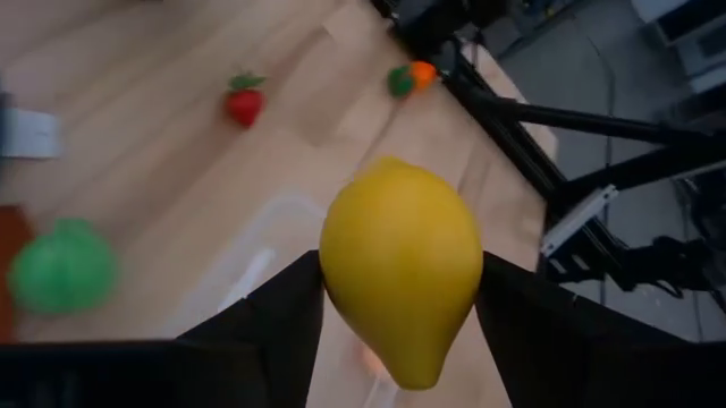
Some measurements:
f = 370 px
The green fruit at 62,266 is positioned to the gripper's left.
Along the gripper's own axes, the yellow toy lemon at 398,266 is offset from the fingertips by 0.002 meters left, 0.014 meters up and 0.022 meters back.
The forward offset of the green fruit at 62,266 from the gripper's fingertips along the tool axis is 0.089 meters.
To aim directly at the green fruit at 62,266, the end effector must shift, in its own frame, down.
